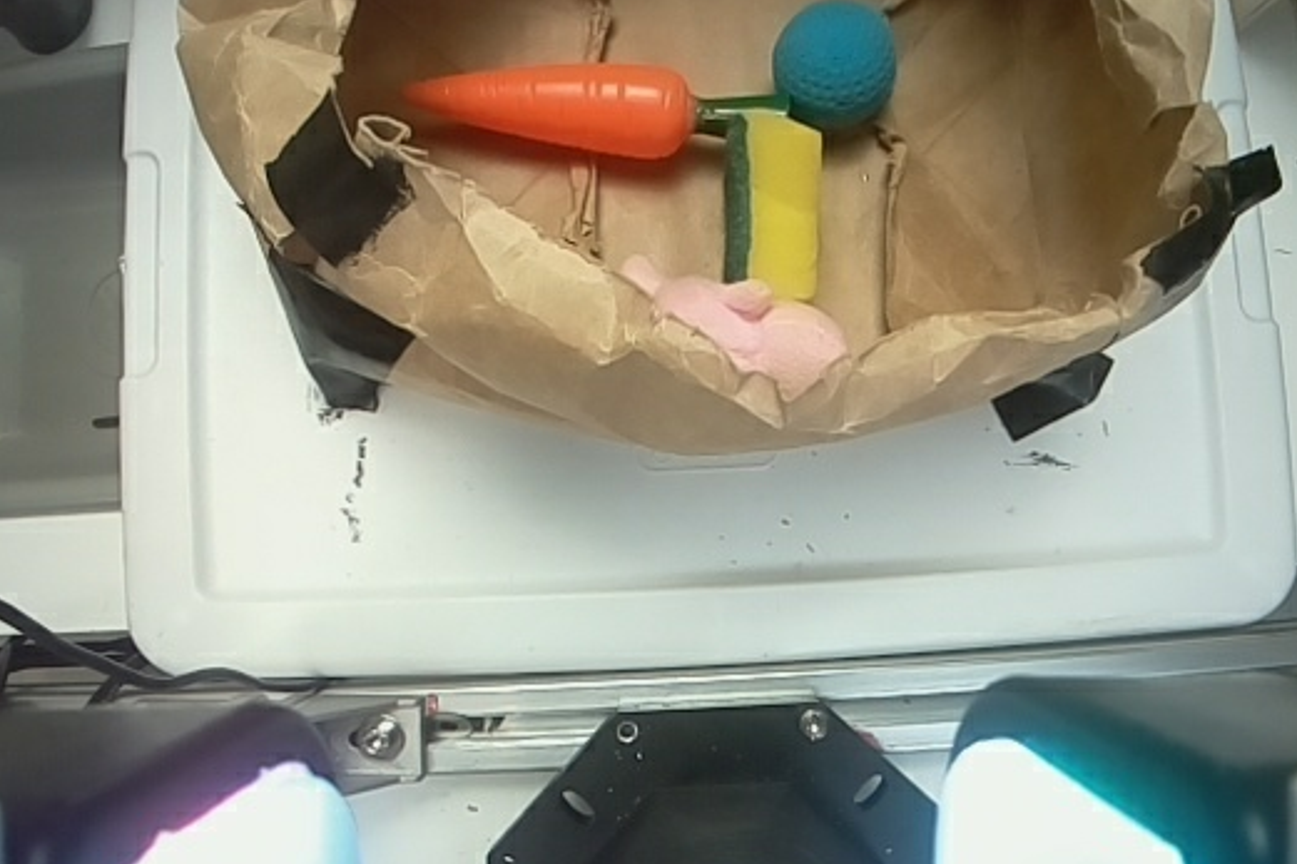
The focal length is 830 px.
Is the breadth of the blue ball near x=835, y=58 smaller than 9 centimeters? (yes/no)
yes
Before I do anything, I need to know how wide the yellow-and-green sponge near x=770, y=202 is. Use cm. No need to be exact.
3 centimeters
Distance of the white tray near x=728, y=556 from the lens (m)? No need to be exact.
0.28 meters
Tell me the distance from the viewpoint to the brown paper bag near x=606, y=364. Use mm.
166 millimeters
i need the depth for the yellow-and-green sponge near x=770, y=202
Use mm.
256 millimeters
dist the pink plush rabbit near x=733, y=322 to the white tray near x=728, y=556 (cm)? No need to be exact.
8 centimeters
